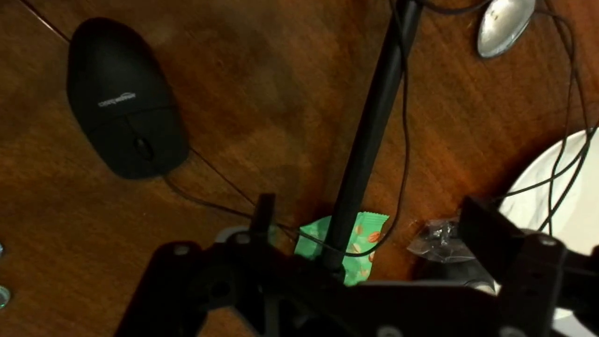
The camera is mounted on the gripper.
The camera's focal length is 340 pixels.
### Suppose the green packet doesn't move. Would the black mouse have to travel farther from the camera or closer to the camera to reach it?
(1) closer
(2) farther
2

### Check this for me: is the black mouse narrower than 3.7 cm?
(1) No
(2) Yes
1

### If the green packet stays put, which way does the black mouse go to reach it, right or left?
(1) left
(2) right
2

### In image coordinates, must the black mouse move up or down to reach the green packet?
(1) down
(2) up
1

